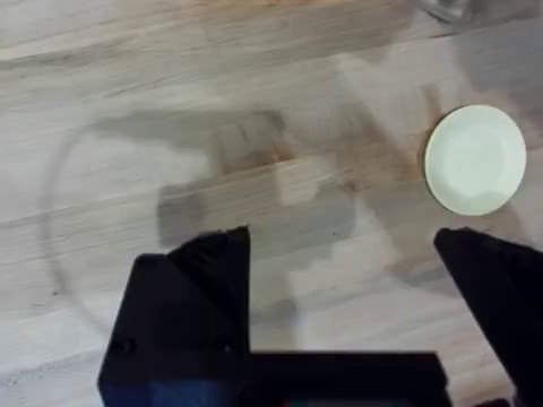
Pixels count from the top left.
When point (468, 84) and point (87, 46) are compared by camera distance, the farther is point (468, 84).
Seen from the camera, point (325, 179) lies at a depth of 41.7 centimetres.
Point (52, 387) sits 38.3 centimetres from the camera.
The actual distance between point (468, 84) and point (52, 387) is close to 51.4 centimetres.
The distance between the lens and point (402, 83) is 42.4 centimetres.
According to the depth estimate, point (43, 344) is 37.7 centimetres from the camera.
